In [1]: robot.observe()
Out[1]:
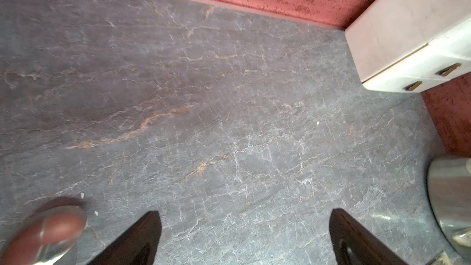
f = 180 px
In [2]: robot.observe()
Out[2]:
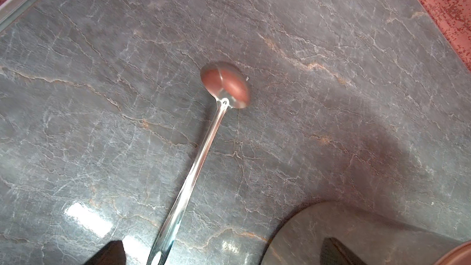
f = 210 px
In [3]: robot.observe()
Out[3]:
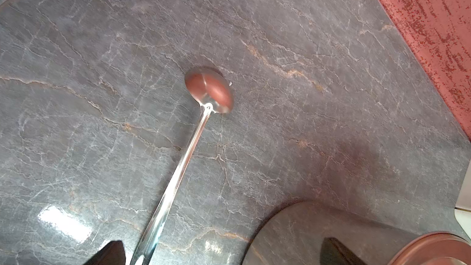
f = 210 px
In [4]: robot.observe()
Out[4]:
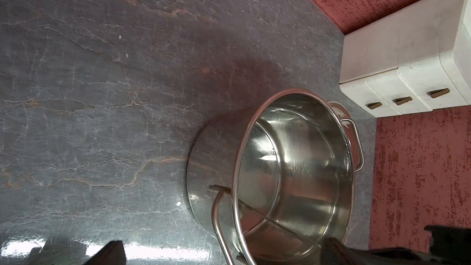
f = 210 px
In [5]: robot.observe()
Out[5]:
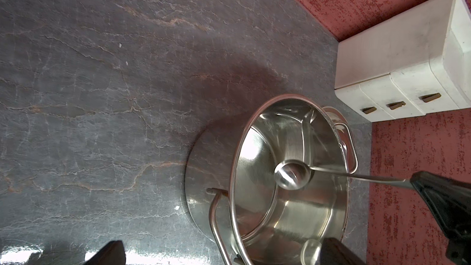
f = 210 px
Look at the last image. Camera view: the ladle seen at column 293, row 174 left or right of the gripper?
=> I'm going with right.
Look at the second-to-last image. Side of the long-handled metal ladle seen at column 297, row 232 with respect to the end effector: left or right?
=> Going by the photo, right.
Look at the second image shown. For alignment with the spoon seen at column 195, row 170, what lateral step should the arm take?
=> Probably 3.4 cm left.
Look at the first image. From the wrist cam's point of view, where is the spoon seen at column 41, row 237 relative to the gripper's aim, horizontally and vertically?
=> The move is 22.5 cm left and 11.0 cm down.
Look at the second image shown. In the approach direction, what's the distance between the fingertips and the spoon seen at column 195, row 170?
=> It's 14.1 cm.
